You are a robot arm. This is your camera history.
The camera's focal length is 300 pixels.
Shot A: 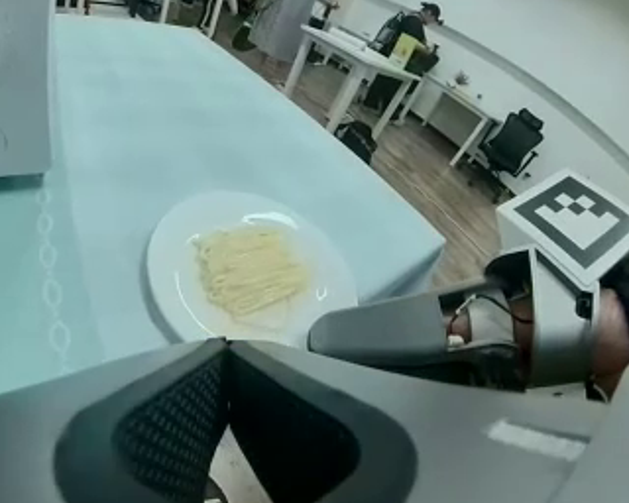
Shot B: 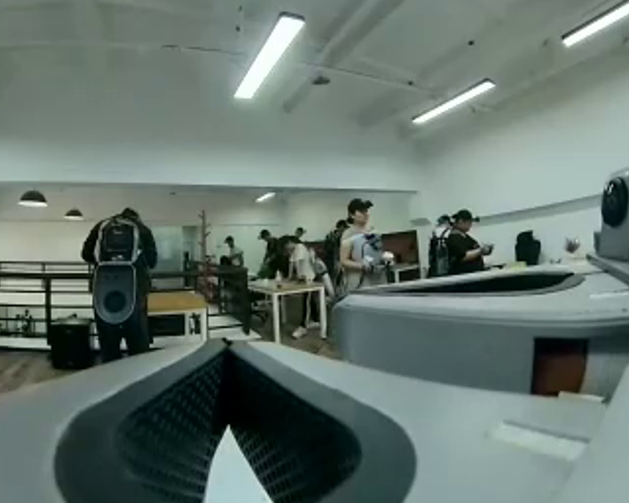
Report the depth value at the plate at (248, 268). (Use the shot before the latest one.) About 20.2cm from the camera.
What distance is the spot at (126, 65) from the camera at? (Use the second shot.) The camera is 268.8cm from the spot at (126, 65).
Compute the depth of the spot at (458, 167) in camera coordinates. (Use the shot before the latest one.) Maybe 371.4cm.
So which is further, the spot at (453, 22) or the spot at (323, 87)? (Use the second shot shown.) Looks like the spot at (323, 87).
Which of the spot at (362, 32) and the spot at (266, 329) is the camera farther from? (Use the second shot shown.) The spot at (266, 329) is further.
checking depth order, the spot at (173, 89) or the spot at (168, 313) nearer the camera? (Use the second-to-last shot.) Looks like the spot at (168, 313).
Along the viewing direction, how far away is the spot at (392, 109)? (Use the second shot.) About 454.2cm.
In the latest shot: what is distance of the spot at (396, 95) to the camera Roughly 431.2cm from the viewpoint.
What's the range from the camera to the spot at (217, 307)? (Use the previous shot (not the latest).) The spot at (217, 307) sits about 17.7cm away.
